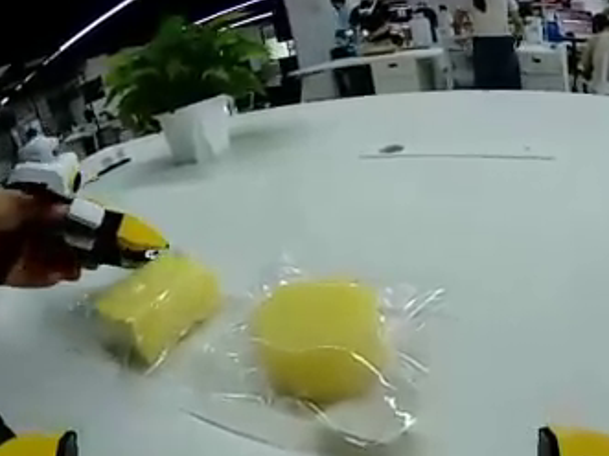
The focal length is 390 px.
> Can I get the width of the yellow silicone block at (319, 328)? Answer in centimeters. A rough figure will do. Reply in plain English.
The yellow silicone block at (319, 328) is approximately 7 cm in width.
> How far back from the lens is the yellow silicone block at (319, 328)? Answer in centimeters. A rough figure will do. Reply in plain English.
The camera is separated from the yellow silicone block at (319, 328) by 22 cm.
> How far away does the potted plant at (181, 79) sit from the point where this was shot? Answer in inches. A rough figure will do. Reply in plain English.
In this image, the depth of the potted plant at (181, 79) is roughly 27 in.
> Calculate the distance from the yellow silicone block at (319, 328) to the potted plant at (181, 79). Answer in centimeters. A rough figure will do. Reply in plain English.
The segment joining the yellow silicone block at (319, 328) and the potted plant at (181, 79) has a length of 68 cm.
